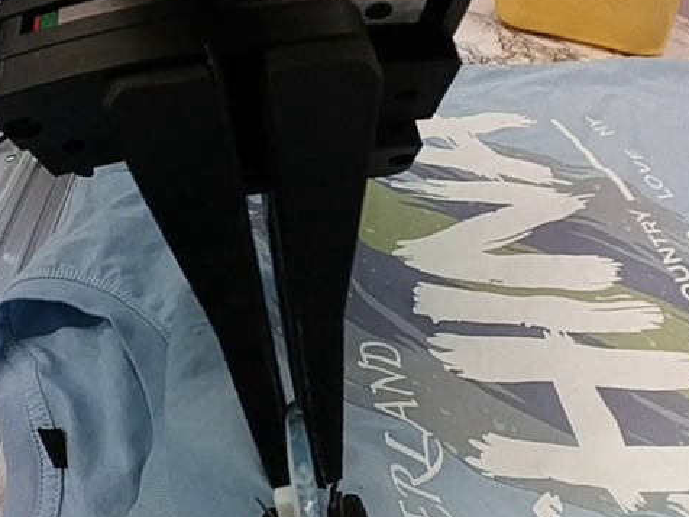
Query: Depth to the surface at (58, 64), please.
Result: The z-distance from the camera to the surface at (58, 64) is 2.8 inches.
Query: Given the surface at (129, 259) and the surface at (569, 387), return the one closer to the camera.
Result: Comparing the surface at (129, 259) and the surface at (569, 387), the smaller distance from the camera belongs to the surface at (569, 387).
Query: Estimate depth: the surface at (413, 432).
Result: Seen from the camera, the surface at (413, 432) lies at a depth of 6.5 inches.
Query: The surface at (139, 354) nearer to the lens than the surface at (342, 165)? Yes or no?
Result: No
